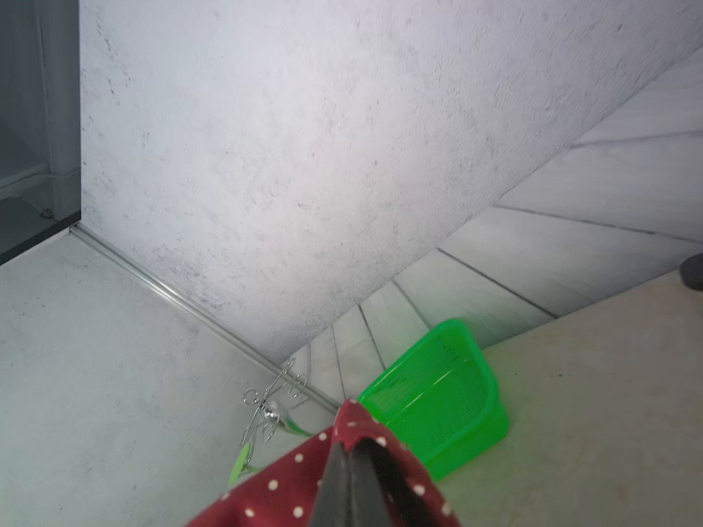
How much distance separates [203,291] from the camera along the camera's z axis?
35.29 inches

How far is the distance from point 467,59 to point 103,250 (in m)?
1.030

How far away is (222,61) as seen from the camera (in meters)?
0.532

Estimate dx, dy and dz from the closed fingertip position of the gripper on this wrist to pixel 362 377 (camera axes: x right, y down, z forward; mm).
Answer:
(30, 259, 767)

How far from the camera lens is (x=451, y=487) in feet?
1.592

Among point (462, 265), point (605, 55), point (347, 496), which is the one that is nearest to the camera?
point (347, 496)

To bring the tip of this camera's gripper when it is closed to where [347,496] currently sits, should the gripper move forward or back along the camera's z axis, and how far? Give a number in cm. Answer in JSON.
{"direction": "back", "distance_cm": 2.6}

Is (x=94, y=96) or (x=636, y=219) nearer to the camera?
(x=636, y=219)

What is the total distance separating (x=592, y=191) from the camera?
45.6 cm

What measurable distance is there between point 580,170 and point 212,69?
25.19 inches

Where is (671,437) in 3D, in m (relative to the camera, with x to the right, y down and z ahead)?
(0.354, 0.179, 0.318)

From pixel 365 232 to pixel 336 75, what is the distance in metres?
0.287

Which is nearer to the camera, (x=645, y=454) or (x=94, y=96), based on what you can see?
(x=645, y=454)

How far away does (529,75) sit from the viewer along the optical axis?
0.457m

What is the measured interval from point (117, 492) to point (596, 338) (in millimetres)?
1017

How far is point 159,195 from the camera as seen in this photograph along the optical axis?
2.413ft

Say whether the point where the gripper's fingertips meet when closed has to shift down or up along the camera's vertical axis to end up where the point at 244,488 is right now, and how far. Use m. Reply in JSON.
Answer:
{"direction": "down", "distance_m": 0.027}

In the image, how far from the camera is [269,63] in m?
0.520

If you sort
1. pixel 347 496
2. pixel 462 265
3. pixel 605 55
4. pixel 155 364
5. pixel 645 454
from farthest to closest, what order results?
pixel 155 364
pixel 462 265
pixel 605 55
pixel 645 454
pixel 347 496

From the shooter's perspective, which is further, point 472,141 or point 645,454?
point 472,141

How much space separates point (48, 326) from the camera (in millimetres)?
747

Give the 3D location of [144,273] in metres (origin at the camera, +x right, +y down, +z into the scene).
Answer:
(-0.630, 0.029, 0.904)

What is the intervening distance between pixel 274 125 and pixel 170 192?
33.5 centimetres

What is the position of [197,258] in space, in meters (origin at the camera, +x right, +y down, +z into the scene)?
(-0.429, -0.012, 0.828)

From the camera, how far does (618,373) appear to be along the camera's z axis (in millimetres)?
391

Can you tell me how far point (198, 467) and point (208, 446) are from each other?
0.048 meters

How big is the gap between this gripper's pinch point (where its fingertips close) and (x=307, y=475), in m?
0.028
